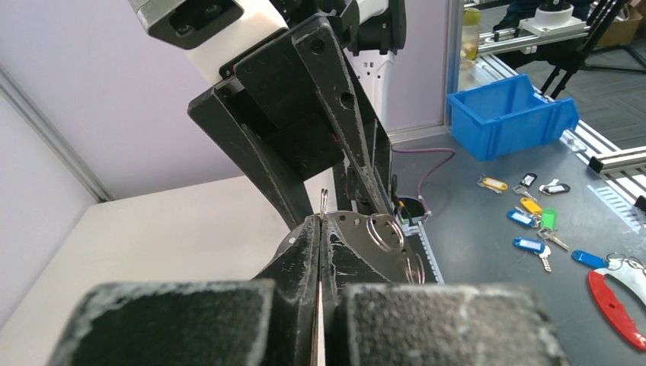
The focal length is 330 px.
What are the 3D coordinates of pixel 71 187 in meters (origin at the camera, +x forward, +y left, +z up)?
(0.888, 0.692, -0.008)

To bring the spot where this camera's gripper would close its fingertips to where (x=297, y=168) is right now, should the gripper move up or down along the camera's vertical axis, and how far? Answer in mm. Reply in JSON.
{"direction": "up", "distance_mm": 29}

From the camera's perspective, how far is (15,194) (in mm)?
734

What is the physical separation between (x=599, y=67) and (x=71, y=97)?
129.59 inches

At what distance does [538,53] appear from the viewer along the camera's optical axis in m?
1.29

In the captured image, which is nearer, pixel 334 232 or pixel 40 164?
pixel 334 232

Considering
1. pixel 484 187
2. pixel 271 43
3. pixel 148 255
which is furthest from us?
pixel 148 255

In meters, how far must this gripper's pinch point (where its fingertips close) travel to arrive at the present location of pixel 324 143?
0.09

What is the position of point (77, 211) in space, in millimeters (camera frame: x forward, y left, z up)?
(889, 678, -75)

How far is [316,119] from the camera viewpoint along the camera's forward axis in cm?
21.3

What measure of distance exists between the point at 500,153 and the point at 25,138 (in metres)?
1.12

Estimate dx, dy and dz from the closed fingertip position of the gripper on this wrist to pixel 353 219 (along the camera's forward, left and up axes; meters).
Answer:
(0.036, -0.018, -0.002)

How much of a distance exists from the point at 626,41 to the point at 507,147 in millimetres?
3051

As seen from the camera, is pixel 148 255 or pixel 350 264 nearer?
pixel 350 264

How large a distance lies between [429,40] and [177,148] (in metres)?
0.70

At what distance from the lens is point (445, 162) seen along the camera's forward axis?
0.78m

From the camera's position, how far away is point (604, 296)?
0.47m

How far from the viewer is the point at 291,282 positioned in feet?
0.25

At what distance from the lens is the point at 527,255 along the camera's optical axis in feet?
1.81

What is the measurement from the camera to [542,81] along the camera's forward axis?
5.731 ft

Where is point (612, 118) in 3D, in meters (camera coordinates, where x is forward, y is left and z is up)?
(2.006, -1.783, 0.406)

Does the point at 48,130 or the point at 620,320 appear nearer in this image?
the point at 620,320

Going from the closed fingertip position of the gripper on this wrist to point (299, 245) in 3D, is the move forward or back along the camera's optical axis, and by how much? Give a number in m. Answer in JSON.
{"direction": "back", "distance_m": 0.044}

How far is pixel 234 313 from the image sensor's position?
0.03m

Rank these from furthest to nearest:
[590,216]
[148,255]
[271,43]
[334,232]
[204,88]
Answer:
[204,88] > [148,255] > [590,216] > [271,43] > [334,232]

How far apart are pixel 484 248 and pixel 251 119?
52.1 centimetres

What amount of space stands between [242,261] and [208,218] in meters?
0.18
